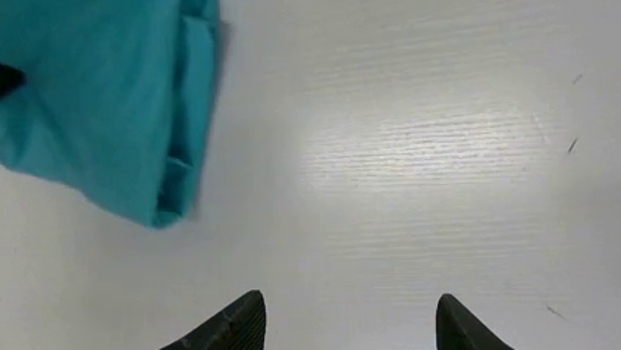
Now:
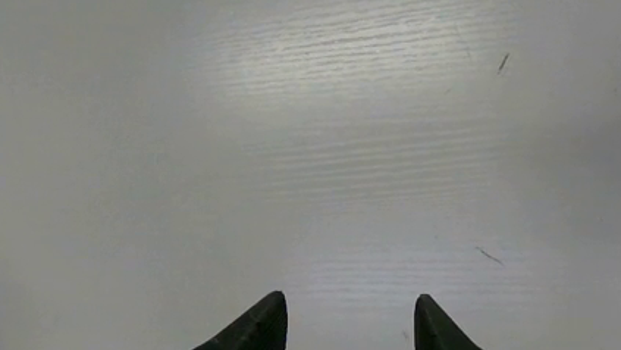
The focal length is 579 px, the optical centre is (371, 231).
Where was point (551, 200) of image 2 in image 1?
[612, 264]
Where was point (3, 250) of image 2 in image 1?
[122, 291]
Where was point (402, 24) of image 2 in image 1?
[489, 113]
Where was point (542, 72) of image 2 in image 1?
[605, 155]
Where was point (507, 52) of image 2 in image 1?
[575, 137]
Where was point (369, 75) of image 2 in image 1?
[458, 153]
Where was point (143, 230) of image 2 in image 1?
[248, 277]
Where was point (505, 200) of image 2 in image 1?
[571, 263]
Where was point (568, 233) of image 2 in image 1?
out of view
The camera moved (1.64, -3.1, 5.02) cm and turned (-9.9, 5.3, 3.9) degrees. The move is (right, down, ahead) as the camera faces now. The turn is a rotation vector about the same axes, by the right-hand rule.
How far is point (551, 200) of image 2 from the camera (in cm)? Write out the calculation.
In image 1: (612, 264)
Lens distortion: small
With the camera's turn undone = (612, 264) rotated by (9.9, -5.3, -3.9) degrees = (551, 150)
Disparity in y = 150 − 200 = -50 px
Pixels from centre = 150 − 231 = -81 px
Depth = (focal length × move down − pixels from centre × move ahead) / disparity = (579 × (-3.1) − (-81) × 5.02) / (-50) = (-1794.9 − (-406.62)) / (-50) = -1388.28 / (-50) = 27.8 cm
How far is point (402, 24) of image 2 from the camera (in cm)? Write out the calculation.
In image 1: (489, 113)
Lens distortion: small
With the camera's turn undone = (489, 113) rotated by (9.9, -5.3, -3.9) degrees = (427, 0)
Disparity in x = 427 − 402 = 25 px
Pixels from centre = 427 − 371 = 56 px
Depth = (focal length × move right − pixels from centre × move ahead) / disparity = (579 × 1.64 − 56 × 5.02) / 25 = (949.56 − 281.12) / 25 = 668.44 / 25 = 26.7 cm
